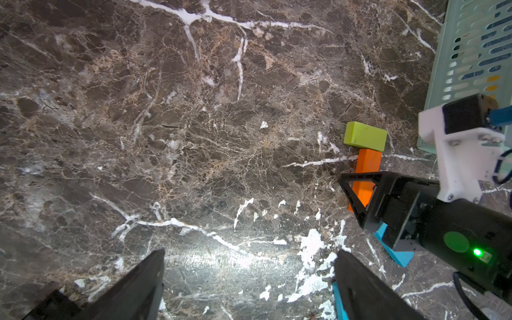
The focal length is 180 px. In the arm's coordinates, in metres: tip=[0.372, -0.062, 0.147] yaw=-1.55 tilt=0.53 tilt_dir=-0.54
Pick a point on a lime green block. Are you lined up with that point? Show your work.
Lime green block: pixel (363, 136)
Going straight down, the gripper lands at: (218, 200)
Gap right in the image ≈ 0.203 m
Gap up in the image ≈ 0.077 m
Image right, in the arm's axes = (cos(yaw), sin(yaw)) = (cos(-1.55), sin(-1.55)) = (0.021, -1.000)
Image up, in the arm's axes = (-sin(yaw), cos(yaw)) = (1.000, 0.021)
Move = gap right × image right + gap up × image up = 0.203 × (0.021, -1.000) + 0.077 × (1.000, 0.021) = (0.081, -0.201) m
Goal = tip + move = (0.372, -0.062) + (0.081, -0.201) = (0.453, -0.263) m
Length of the move = √(0.081² + (-0.201)²) = 0.217 m
Lined up (within 0.02 m)? 0.217 ≥ 0.02, so no
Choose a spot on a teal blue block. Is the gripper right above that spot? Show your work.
Teal blue block: pixel (402, 258)
Going straight down, the gripper lands at: (218, 200)
Gap right in the image ≈ 0.291 m
Gap up in the image ≈ -0.105 m
Image right, in the arm's axes = (cos(yaw), sin(yaw)) = (cos(-1.55), sin(-1.55)) = (0.021, -1.000)
Image up, in the arm's axes = (-sin(yaw), cos(yaw)) = (1.000, 0.021)
Move = gap right × image right + gap up × image up = 0.291 × (0.021, -1.000) + (-0.105) × (1.000, 0.021) = (-0.099, -0.293) m
Goal = tip + move = (0.372, -0.062) + (-0.099, -0.293) = (0.273, -0.355) m
Length of the move = √((-0.099)² + (-0.293)²) = 0.309 m
Lined up (within 0.02 m)? 0.309 ≥ 0.02, so no
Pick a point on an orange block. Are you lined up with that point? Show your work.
Orange block: pixel (368, 159)
Going straight down, the gripper lands at: (218, 200)
Gap right in the image ≈ 0.214 m
Gap up in the image ≈ 0.046 m
Image right, in the arm's axes = (cos(yaw), sin(yaw)) = (cos(-1.55), sin(-1.55)) = (0.021, -1.000)
Image up, in the arm's axes = (-sin(yaw), cos(yaw)) = (1.000, 0.021)
Move = gap right × image right + gap up × image up = 0.214 × (0.021, -1.000) + 0.046 × (1.000, 0.021) = (0.050, -0.213) m
Goal = tip + move = (0.372, -0.062) + (0.050, -0.213) = (0.422, -0.275) m
Length of the move = √(0.050² + (-0.213)²) = 0.219 m
Lined up (within 0.02 m)? 0.219 ≥ 0.02, so no
